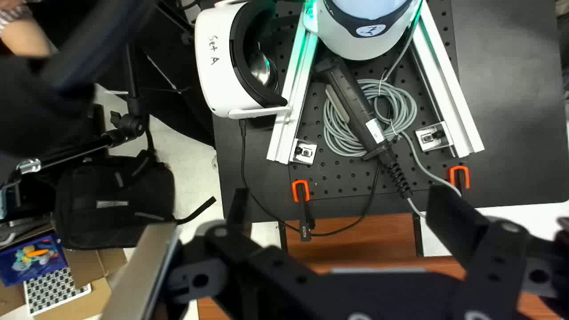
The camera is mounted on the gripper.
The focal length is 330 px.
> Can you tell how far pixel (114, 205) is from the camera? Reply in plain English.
Maybe 114.9 centimetres.
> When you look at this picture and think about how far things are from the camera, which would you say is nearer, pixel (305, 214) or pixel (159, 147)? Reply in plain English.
Going with pixel (305, 214).
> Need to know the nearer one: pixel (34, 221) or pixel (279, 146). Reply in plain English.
Pixel (279, 146), it seems.
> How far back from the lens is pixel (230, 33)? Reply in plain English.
Depth: 41.5 centimetres.
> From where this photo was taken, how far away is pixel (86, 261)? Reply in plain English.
I'd estimate 121.6 centimetres.
